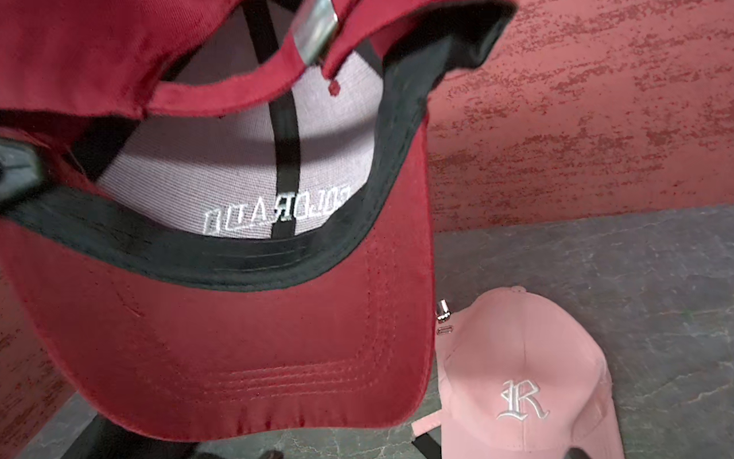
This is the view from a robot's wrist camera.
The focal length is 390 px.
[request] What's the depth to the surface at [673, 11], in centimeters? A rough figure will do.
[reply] around 39 cm
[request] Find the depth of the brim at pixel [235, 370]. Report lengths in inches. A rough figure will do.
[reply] around 8 in
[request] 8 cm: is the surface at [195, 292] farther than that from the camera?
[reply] yep
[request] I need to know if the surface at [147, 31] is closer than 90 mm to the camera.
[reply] nope
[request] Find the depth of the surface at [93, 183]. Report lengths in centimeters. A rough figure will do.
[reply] around 20 cm
